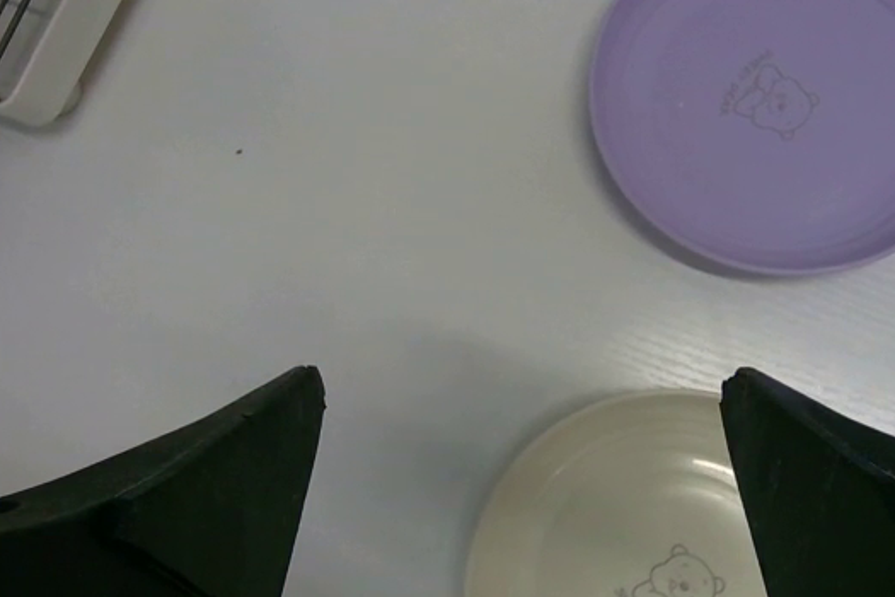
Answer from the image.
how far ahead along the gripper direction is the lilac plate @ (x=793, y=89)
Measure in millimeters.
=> Approx. 230 mm.
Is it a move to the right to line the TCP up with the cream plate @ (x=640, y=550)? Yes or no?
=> Yes.
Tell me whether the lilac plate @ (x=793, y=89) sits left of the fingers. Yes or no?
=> No.
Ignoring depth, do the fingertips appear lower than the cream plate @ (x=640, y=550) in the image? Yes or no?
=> No.
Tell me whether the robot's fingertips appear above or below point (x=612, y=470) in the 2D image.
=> Above.
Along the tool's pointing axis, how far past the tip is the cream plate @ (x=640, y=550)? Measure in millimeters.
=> Approx. 35 mm.
